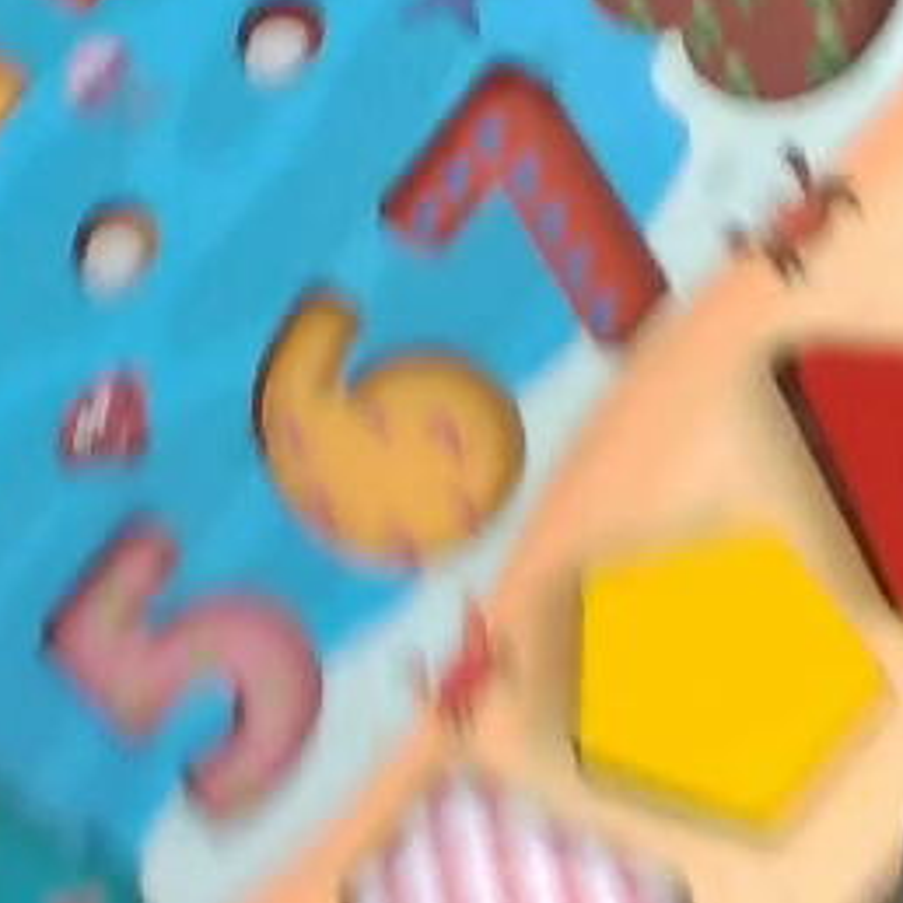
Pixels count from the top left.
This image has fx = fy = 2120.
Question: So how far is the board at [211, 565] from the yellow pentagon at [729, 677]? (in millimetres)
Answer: 66

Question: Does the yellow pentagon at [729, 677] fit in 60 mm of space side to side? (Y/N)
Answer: Y

